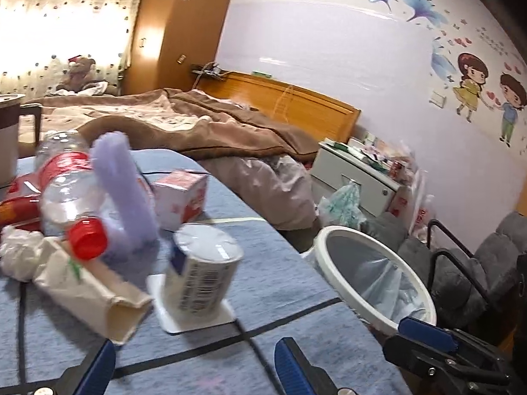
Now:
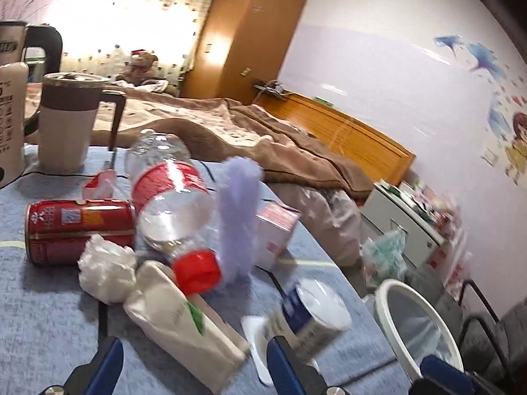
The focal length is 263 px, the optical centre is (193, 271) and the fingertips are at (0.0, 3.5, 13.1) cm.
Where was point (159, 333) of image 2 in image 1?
[56, 294]
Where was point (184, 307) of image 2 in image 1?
[67, 266]
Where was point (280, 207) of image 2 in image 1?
[184, 172]
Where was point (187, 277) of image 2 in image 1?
[75, 244]
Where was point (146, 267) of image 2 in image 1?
[44, 242]
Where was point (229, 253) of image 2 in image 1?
[126, 219]
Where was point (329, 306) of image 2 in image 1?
[212, 244]
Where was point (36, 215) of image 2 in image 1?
out of view
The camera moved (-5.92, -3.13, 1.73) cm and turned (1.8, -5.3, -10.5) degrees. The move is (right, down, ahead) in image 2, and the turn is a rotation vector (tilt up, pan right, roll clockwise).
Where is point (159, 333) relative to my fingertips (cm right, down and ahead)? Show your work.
Same point in image 1: (56, 294)
Lens distortion: too large to triangulate
Depth by eye ≈ 14.7 cm
Right of the camera ≈ -2.0 cm
Down from the camera ≈ 3.6 cm
Offset = (right, down, depth) − fingertips = (-2.0, 3.6, 14.7) − (0.0, 3.5, 13.1) = (-2.0, 0.1, 1.6) cm
Is that point where the fingertips would close? no
